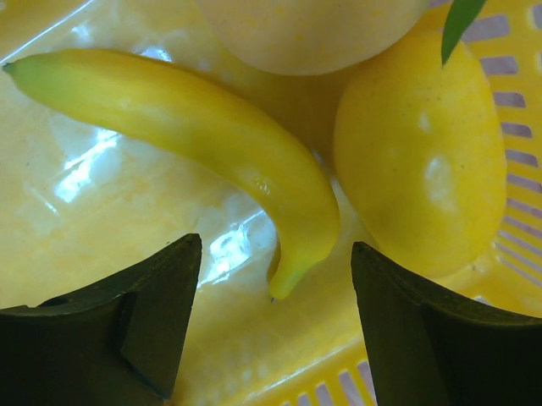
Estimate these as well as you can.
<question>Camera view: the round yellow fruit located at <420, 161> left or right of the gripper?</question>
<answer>right</answer>
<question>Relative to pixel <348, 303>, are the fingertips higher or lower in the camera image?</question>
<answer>higher</answer>
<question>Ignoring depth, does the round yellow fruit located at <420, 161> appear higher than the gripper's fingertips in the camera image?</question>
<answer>yes</answer>
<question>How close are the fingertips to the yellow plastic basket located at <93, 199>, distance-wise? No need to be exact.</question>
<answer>roughly 4 in</answer>
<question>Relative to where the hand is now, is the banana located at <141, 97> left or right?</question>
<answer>left</answer>
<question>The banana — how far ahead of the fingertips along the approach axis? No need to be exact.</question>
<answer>roughly 1 in</answer>
